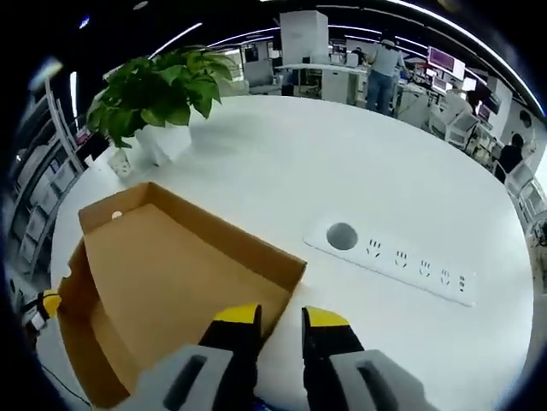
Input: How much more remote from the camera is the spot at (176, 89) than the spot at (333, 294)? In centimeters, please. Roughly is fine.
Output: approximately 6 centimeters
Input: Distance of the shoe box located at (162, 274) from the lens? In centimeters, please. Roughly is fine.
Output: approximately 17 centimeters
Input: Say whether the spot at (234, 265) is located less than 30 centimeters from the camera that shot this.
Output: yes
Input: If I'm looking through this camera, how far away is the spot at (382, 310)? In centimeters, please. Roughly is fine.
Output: approximately 16 centimeters
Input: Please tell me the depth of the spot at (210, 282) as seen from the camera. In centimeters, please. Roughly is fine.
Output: approximately 18 centimeters
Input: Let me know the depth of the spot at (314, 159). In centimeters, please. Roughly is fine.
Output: approximately 33 centimeters
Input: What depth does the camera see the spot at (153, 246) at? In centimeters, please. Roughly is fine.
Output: approximately 19 centimeters
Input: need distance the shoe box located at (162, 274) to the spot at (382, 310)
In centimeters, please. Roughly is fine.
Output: approximately 26 centimeters
